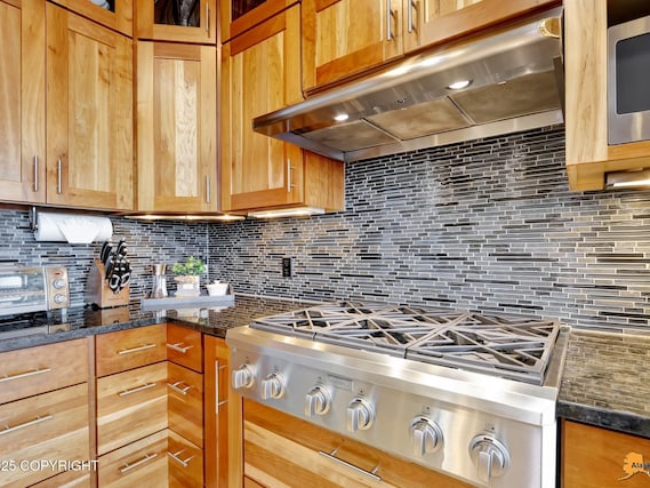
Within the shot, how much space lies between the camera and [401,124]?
4.30ft

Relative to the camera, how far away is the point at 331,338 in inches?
42.2

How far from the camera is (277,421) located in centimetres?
118

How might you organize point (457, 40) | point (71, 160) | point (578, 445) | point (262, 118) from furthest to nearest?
point (71, 160), point (262, 118), point (457, 40), point (578, 445)

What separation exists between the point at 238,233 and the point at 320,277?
0.67 m

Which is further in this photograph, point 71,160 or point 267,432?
point 71,160

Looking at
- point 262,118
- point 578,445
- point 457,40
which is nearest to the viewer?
point 578,445

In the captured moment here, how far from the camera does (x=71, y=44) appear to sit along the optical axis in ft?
5.28

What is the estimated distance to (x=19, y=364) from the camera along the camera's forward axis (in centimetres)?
126

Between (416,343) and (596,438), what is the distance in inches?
16.3

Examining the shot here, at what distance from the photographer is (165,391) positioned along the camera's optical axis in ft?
5.29

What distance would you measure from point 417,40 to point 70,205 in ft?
5.05

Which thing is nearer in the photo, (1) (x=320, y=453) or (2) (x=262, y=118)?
(1) (x=320, y=453)

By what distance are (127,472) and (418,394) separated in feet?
4.43

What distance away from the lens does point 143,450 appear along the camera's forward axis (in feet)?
5.07

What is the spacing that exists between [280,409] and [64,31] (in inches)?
70.0

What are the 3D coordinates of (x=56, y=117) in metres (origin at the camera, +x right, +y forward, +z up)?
(-1.12, 1.56, 0.53)

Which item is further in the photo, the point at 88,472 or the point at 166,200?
the point at 166,200

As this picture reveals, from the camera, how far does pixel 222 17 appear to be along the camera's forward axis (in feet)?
5.91

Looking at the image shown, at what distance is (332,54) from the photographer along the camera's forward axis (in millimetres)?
1322

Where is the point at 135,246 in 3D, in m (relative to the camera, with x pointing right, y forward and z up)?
(-1.08, 2.11, -0.01)

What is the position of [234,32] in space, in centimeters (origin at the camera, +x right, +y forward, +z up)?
(-43, 174, 101)

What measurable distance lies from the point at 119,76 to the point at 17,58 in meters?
0.37
